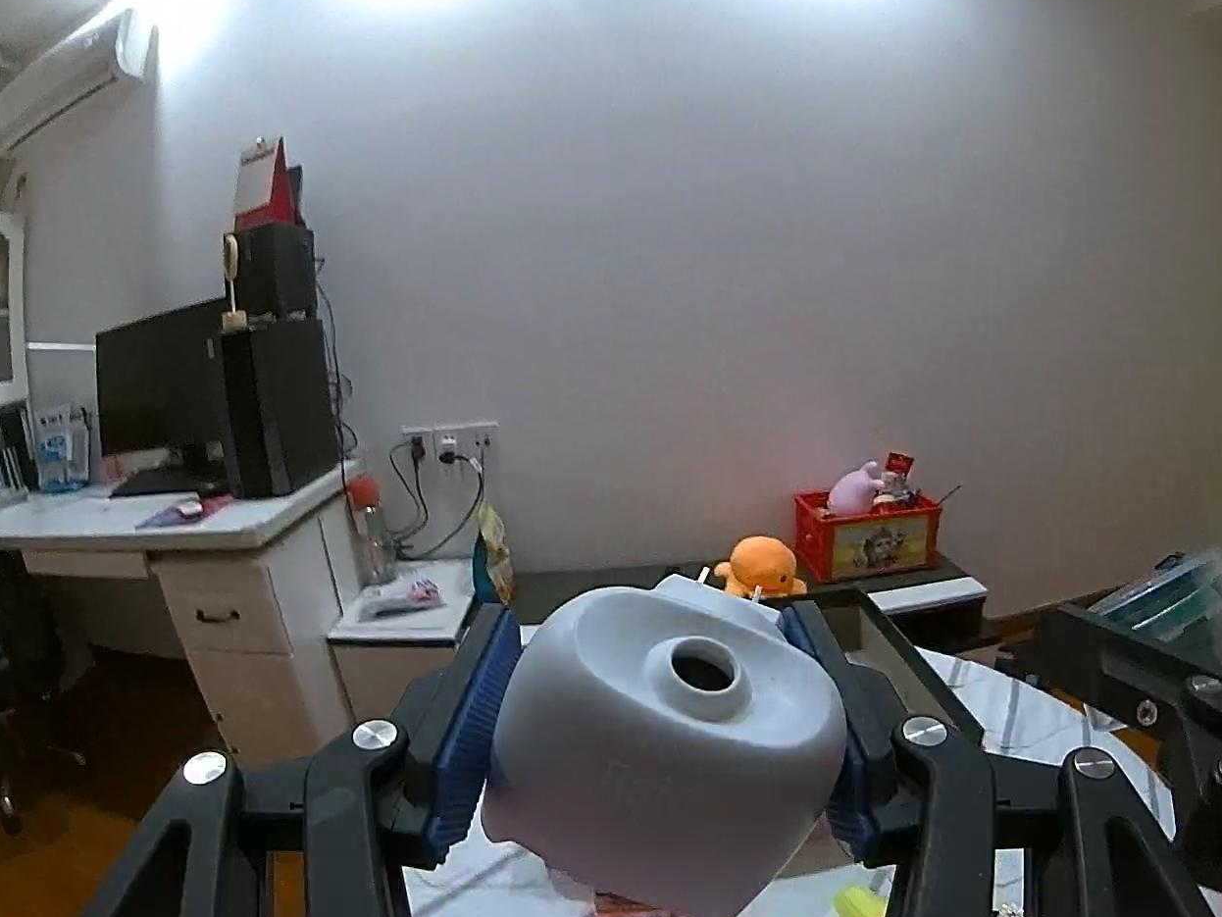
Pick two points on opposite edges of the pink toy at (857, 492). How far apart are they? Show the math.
Real size ≈ 14.9 cm
Edge pixels: (827, 510), (882, 479)
Size in the image = √((882 - 827)² + (510 - 479)²) = 63 px
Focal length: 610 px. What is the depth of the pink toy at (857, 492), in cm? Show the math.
Distance from the camera = focal length × real size / size in the image = 610 × 14.9 / 63 = 144.3 cm
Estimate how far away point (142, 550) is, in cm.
87.7
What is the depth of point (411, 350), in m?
1.36
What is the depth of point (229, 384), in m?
1.02
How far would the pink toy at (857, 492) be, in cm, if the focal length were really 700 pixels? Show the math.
Distance from the camera = focal length × real size / size in the image = 700 × 14.9 / 63 = 165.6 cm
